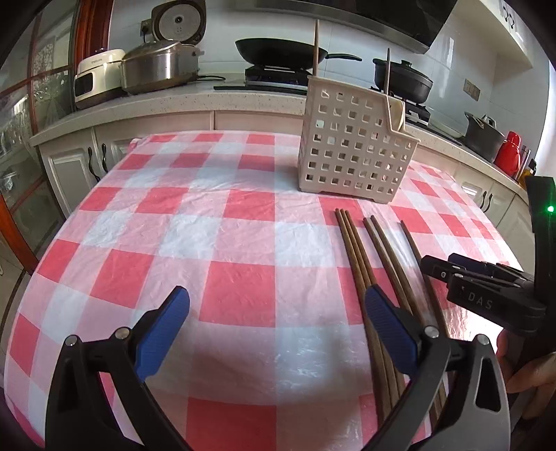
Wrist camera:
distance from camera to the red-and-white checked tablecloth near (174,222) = 21 cm
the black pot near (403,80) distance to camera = 50 cm
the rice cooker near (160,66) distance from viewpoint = 46 cm
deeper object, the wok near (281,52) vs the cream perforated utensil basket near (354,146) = the wok
